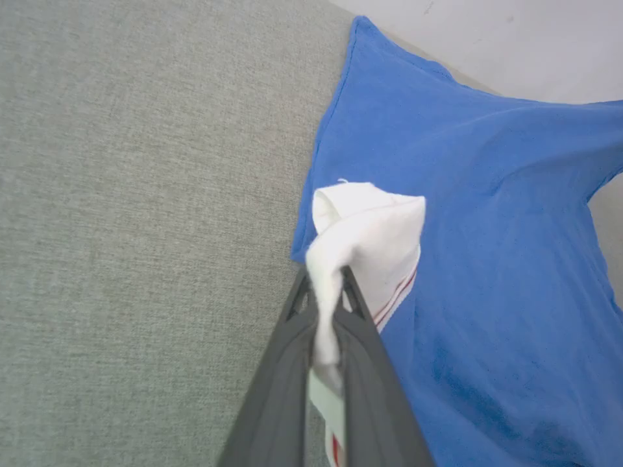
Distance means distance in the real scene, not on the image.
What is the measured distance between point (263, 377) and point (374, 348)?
0.023 m

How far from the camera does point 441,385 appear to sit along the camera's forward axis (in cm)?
16.7

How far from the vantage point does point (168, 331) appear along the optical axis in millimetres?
145

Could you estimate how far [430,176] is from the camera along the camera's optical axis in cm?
21.4

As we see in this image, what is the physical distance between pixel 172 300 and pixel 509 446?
194 mm

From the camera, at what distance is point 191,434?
139 millimetres

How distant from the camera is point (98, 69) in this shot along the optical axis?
17.9cm

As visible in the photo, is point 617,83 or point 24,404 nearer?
point 24,404

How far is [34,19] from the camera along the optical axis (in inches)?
7.10

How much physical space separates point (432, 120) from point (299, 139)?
4.64 inches

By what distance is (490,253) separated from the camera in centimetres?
22.4

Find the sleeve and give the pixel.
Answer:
(371, 227)

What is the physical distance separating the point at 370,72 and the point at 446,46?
350 millimetres

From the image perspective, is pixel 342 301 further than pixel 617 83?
No

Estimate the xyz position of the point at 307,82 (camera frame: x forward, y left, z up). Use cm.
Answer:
(23.8, 0.3, 11.4)

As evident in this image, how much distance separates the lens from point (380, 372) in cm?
6.3

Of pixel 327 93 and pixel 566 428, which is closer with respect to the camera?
pixel 566 428

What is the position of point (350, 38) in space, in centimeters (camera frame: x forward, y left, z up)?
(29.0, -3.6, 18.2)
